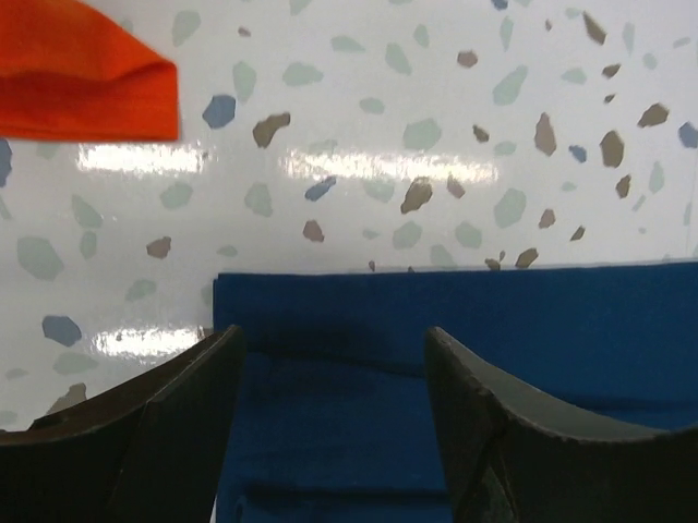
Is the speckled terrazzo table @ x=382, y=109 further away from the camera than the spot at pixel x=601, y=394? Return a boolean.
false

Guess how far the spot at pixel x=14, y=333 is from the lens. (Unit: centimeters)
17.4

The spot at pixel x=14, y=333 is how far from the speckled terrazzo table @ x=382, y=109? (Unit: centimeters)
18.4

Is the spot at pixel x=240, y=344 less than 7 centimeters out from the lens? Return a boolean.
false

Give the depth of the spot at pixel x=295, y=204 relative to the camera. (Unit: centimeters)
19.1

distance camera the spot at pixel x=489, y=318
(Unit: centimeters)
21.5

